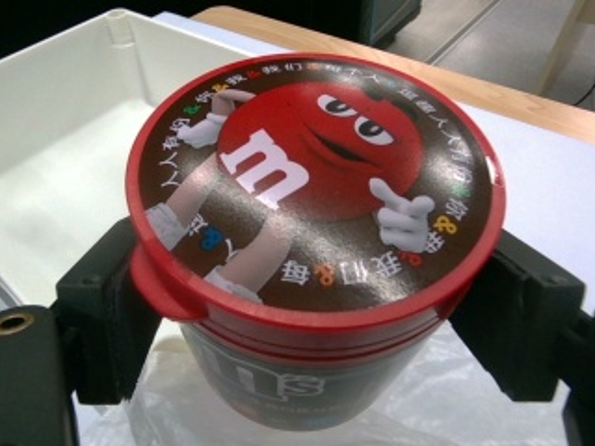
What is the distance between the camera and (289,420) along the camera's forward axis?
0.291 feet

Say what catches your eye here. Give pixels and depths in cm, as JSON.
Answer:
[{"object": "red-lidded candy tub", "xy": [313, 186], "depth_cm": 7.2}]

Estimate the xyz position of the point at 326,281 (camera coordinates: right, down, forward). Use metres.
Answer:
(0.004, 0.009, 0.061)

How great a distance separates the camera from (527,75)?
61.49 inches

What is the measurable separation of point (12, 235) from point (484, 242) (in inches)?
12.68

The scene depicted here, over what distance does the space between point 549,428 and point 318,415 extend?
0.168 meters

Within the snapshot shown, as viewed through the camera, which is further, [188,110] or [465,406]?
[465,406]

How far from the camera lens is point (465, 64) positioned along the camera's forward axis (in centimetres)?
164.0

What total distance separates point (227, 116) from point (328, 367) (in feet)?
0.168

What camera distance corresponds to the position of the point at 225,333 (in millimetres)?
64

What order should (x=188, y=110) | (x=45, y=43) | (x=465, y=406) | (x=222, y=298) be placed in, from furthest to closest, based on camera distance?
(x=45, y=43)
(x=465, y=406)
(x=188, y=110)
(x=222, y=298)

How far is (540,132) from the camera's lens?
341mm

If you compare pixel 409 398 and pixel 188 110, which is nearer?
pixel 188 110

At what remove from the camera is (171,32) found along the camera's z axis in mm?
317

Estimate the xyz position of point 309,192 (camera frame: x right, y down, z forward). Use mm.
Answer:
(2, -5, 71)

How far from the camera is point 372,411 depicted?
0.661 feet

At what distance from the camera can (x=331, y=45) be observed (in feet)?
1.562

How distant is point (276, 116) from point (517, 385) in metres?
0.069
